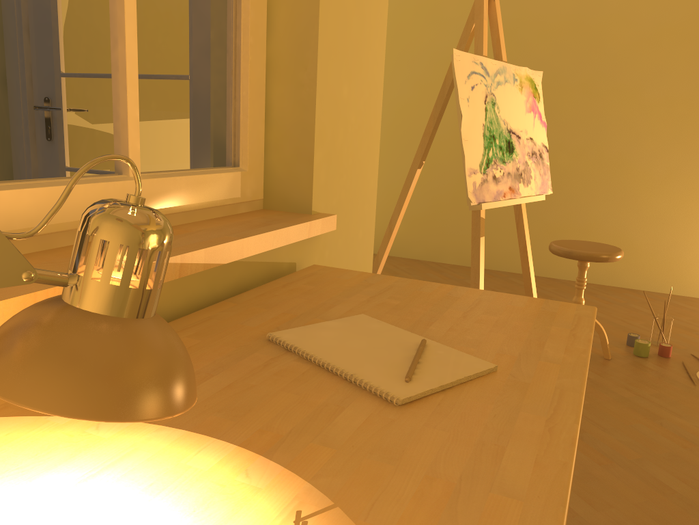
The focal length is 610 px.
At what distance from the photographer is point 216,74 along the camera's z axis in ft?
4.51

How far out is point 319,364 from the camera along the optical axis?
896 mm

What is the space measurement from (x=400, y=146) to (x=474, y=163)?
2.20 metres

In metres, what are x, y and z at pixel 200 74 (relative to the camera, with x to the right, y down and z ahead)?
(-0.33, -0.41, 1.32)

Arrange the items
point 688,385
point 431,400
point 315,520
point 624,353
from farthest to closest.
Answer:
point 624,353
point 688,385
point 431,400
point 315,520

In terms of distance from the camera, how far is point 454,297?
4.27 feet

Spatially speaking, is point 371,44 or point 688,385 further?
point 688,385

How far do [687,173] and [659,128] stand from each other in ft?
1.20

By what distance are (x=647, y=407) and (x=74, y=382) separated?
2.62 m

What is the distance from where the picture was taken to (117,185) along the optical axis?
43.5 inches

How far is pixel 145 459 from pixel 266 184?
1062mm

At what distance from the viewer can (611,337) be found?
3365mm

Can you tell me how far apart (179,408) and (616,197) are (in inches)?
180

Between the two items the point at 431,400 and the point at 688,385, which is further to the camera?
the point at 688,385

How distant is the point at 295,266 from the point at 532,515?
1.03m

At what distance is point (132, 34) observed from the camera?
3.63 feet

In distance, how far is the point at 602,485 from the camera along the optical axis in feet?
6.29

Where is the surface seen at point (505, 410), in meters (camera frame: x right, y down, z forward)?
(0.20, 0.19, 0.78)

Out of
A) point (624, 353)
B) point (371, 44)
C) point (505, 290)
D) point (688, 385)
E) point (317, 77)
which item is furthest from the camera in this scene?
point (505, 290)

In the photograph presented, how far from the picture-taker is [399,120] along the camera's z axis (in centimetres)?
498

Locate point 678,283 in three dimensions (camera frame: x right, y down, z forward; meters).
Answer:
(2.38, 0.15, 4.37)

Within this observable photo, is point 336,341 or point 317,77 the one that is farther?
point 317,77

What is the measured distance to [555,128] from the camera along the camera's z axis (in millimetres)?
4513
